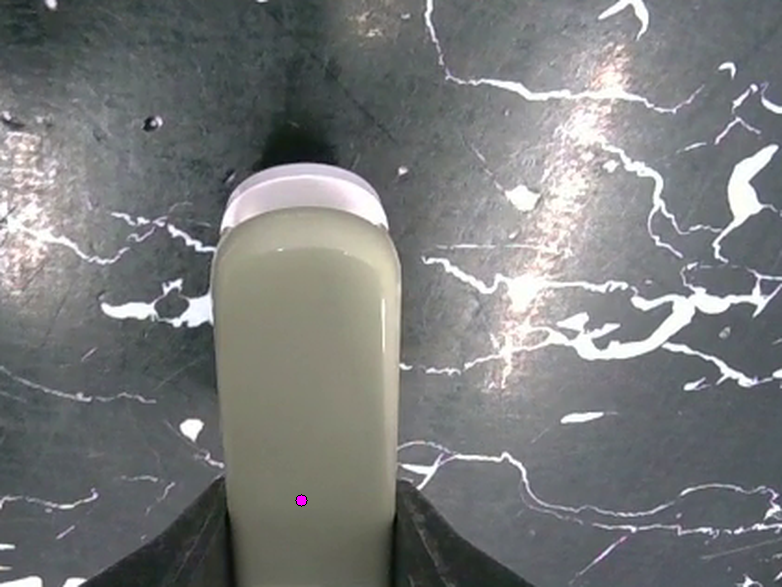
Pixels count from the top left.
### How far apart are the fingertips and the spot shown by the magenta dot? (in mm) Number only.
29

